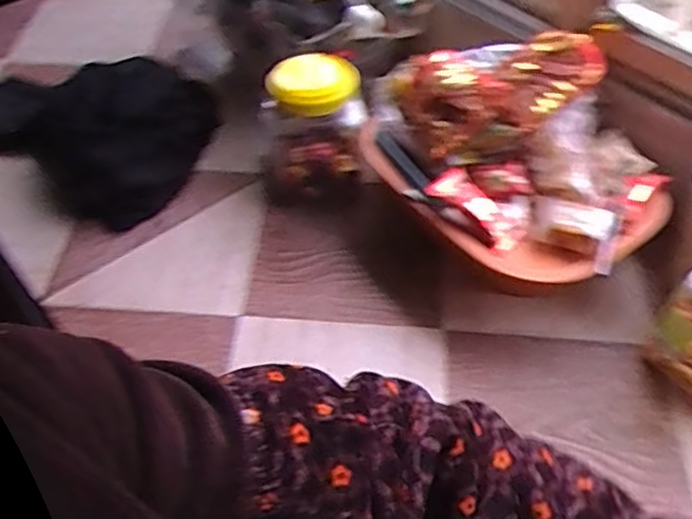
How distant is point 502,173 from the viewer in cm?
70.1

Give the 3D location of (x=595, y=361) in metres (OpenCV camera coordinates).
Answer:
(0.245, 0.100, 0.681)

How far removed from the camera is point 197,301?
728 millimetres

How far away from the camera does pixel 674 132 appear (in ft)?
2.42

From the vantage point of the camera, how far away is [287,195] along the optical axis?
0.82 meters

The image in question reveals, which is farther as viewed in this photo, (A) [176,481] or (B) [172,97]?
(B) [172,97]

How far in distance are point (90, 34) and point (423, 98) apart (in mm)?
564

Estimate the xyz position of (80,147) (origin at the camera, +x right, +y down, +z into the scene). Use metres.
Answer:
(-0.313, -0.133, 0.793)

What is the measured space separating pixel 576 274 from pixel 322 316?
0.25 meters

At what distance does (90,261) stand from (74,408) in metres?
0.57

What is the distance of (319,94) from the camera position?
2.365ft

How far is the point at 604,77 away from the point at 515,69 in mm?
101

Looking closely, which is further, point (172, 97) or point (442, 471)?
point (172, 97)

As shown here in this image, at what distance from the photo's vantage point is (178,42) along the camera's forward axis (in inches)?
43.28

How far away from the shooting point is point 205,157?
2.741 feet

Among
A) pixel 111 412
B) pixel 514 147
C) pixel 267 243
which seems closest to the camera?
pixel 111 412

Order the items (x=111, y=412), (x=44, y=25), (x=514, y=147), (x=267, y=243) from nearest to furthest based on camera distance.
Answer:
(x=111, y=412) < (x=514, y=147) < (x=267, y=243) < (x=44, y=25)

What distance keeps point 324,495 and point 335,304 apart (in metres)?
0.44

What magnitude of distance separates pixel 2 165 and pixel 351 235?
0.45 m

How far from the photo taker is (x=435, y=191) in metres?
0.68

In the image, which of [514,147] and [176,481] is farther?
[514,147]

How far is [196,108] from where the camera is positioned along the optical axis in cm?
82.7

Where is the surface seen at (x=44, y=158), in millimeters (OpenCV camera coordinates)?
(-374, -125, 832)
